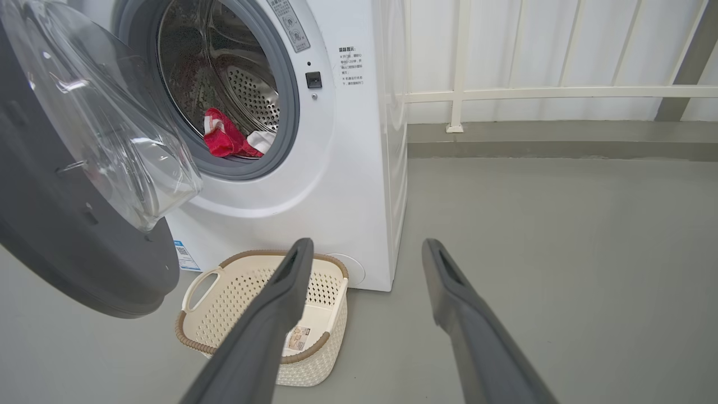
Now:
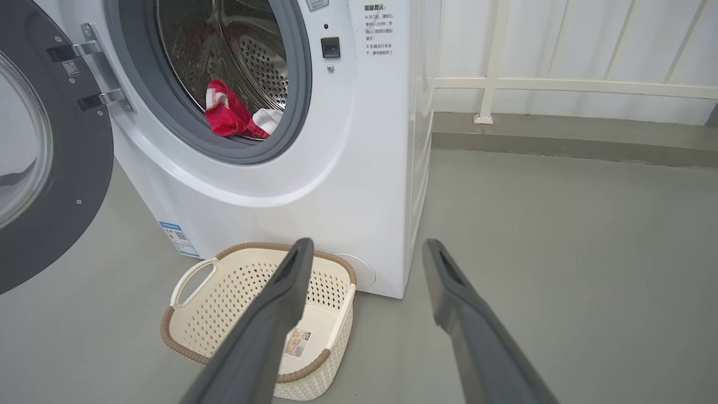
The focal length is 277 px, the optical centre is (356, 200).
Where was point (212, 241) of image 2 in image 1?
[212, 254]
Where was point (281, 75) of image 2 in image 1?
[267, 100]
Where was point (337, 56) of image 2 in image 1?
[319, 86]
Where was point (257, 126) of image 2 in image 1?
[251, 146]
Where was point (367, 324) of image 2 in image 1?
[360, 317]
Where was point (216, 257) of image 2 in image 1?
[220, 265]
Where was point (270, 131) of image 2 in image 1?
[264, 150]
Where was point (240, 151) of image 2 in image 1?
[237, 169]
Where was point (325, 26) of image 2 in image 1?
[308, 63]
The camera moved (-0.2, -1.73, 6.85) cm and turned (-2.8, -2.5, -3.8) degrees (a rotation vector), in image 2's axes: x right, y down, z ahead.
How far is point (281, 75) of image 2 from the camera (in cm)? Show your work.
Match in image 1: (267, 100)
Lens distortion: small
Without the rotation = (267, 100) rotated by (2.8, 2.5, 3.8) degrees = (286, 80)
Parallax in x = 286 − 281 = 5 px, too small to triangulate
Depth by eye ≈ 69.3 cm
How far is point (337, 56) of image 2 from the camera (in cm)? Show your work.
Match in image 1: (319, 86)
Lens distortion: small
Without the rotation = (319, 86) rotated by (2.8, 2.5, 3.8) degrees = (339, 69)
Parallax in y = 69 − 56 = 13 px
Pixels from centre = 69 − 200 = -131 px
Depth = (focal length × move down − pixels from centre × move ahead) / parallax = (277 × (-1.73) − (-131) × 6.85) / 13 = (-479.21 − (-897.35)) / 13 = 418.14 / 13 = 32.2 cm
